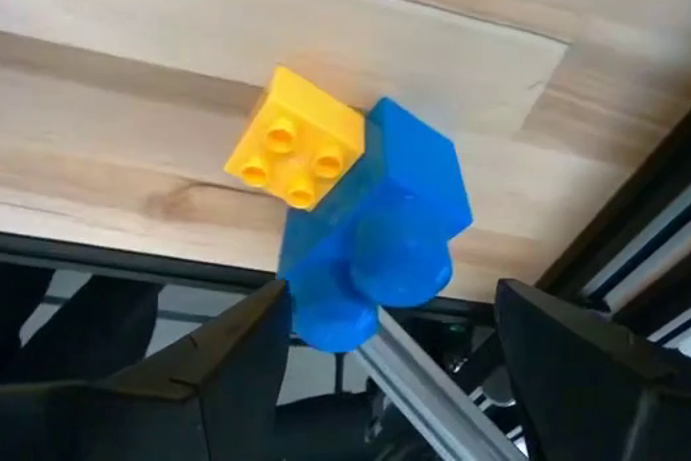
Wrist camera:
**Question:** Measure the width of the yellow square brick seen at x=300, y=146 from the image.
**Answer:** roughly 3.1 cm

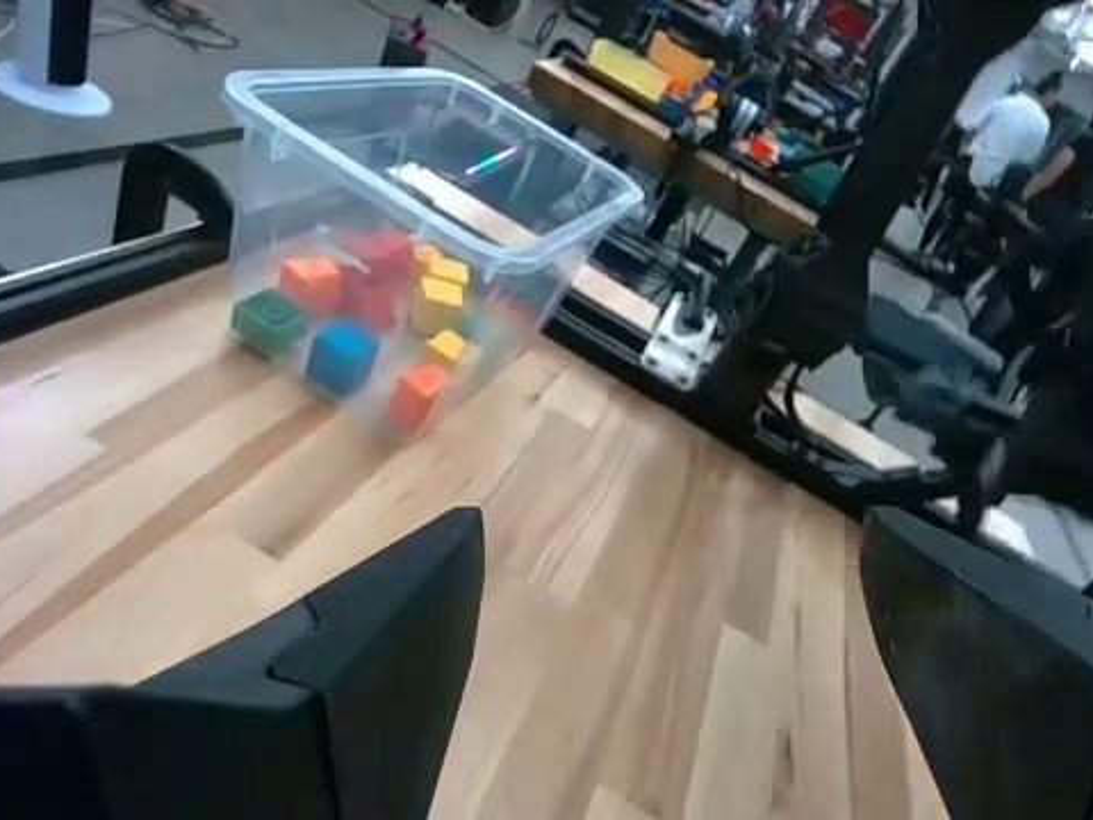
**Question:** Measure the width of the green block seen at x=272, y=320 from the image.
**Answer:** roughly 3.9 cm

